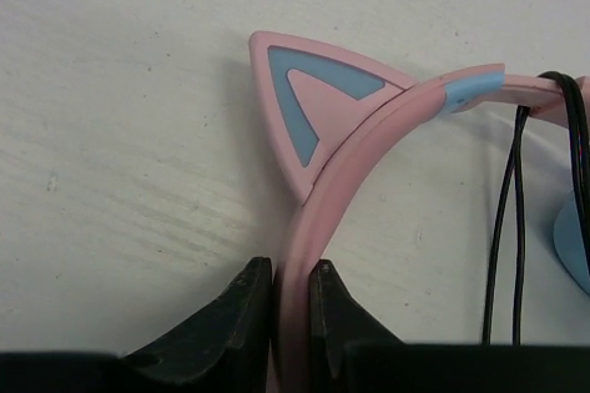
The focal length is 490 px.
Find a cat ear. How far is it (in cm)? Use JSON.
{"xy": [321, 90], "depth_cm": 14.2}
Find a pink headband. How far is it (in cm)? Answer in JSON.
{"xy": [353, 127], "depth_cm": 14.2}
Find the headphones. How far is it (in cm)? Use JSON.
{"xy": [337, 109], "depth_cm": 14.2}
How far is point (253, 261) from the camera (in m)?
0.14
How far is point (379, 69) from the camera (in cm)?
14.9
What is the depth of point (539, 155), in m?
0.21
